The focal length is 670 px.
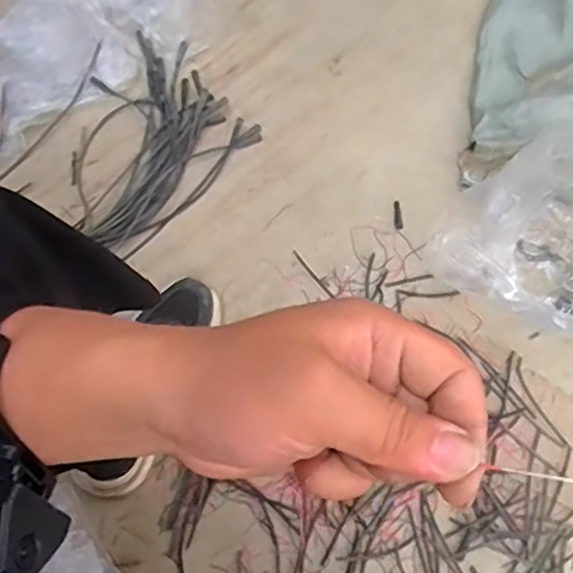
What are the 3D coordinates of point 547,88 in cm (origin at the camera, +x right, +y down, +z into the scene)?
(35.3, -26.5, 90.5)

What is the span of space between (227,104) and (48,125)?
0.776 feet

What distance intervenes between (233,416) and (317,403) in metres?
0.028

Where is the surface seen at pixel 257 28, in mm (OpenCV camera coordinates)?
(-41, -365, 967)

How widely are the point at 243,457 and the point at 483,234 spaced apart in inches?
25.11

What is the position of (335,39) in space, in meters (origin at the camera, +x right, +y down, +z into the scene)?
(0.069, -0.346, 0.957)

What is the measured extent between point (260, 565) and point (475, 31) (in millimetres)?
762

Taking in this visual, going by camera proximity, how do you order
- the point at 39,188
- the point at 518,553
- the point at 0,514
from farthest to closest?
the point at 39,188 > the point at 518,553 > the point at 0,514

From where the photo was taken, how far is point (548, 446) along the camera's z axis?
755 millimetres

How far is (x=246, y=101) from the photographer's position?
914 millimetres

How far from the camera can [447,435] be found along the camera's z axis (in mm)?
218

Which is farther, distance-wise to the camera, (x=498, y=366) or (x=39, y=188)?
(x=39, y=188)

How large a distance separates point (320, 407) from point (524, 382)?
64.5 cm

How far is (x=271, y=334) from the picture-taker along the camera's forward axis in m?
0.221

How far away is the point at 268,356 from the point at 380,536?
23.27 inches

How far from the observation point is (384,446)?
212mm

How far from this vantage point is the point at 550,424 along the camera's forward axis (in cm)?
76.4

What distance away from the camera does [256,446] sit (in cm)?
20.9

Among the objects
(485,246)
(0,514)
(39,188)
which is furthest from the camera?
(39,188)

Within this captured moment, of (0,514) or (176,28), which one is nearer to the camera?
(0,514)

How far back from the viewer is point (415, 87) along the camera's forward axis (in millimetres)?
925

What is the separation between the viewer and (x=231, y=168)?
886 mm

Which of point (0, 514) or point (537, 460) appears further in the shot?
point (537, 460)
